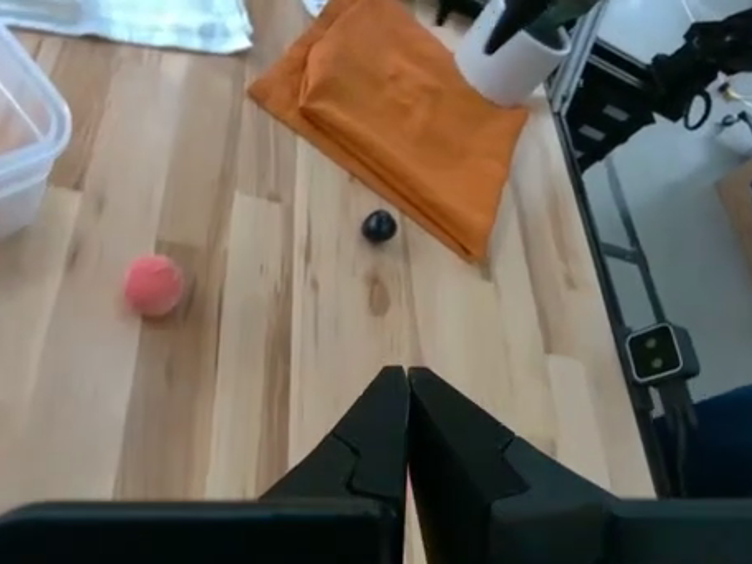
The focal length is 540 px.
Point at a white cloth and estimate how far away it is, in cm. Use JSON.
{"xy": [218, 27], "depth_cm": 41.8}
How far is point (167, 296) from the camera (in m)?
0.288
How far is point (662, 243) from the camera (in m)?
2.539
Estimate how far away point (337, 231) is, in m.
0.389
